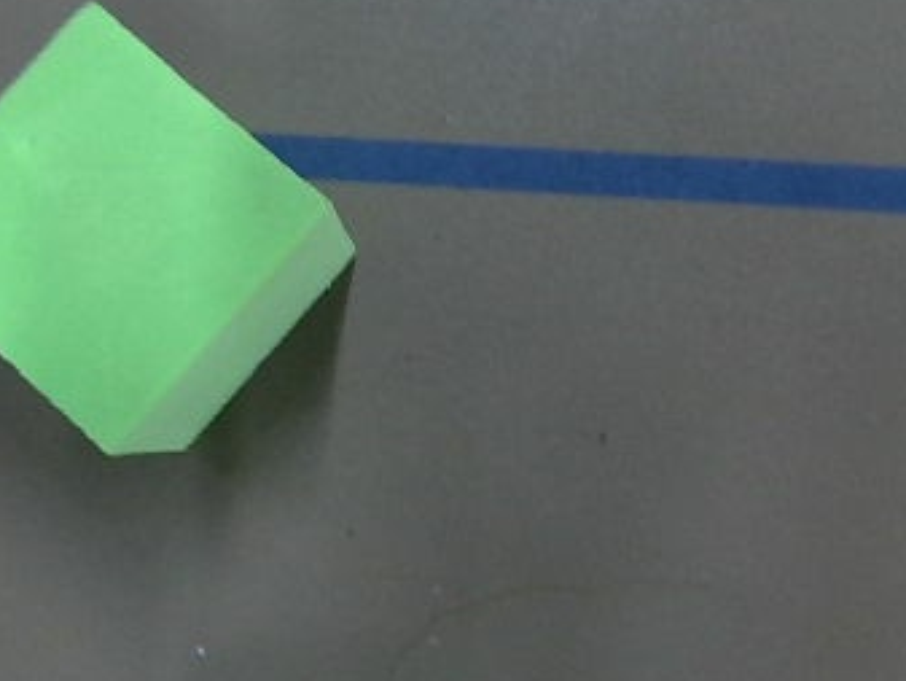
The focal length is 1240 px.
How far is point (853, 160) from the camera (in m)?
0.270
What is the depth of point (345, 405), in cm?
27.8
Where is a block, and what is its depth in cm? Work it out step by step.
Position in the image: (106, 227)
Edge pixels: (14, 362), (227, 118)
Apparent size = sqrt((227 - 14)^2 + (362 - 118)^2) = 324 px
Real size ≈ 5.8 cm
Depth = focal length * real size / apparent size = 1240 * 5.8 / 324 = 22.2 cm
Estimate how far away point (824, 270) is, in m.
0.269
